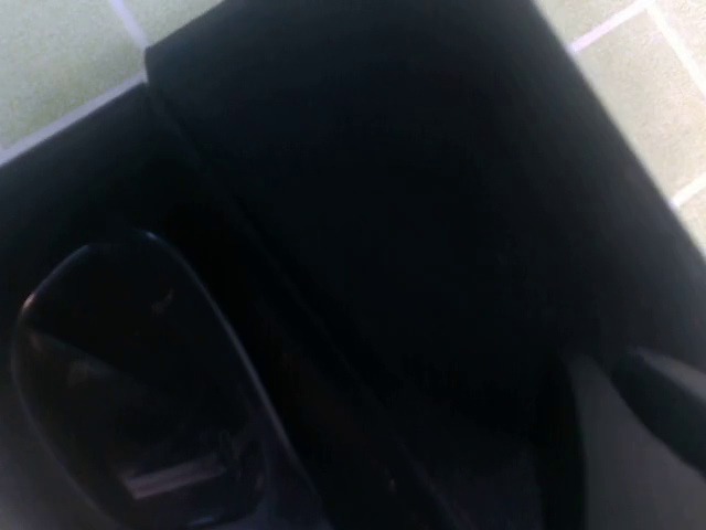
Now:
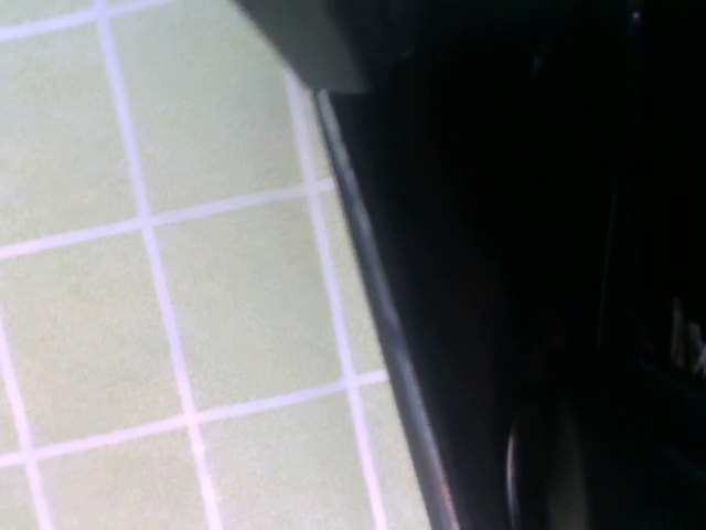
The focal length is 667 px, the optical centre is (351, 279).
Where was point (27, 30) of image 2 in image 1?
out of view
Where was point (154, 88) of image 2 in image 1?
out of view
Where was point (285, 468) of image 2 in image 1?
out of view
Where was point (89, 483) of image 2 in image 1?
out of view
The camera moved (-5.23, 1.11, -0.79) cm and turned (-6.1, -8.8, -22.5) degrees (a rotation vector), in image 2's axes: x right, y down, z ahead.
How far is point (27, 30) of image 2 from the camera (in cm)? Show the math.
Match in image 1: out of view, so can't triangulate
Estimated depth ~ 15.2 cm
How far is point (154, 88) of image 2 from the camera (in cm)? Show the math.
Match in image 1: out of view, so can't triangulate
Estimated depth ~ 15.3 cm
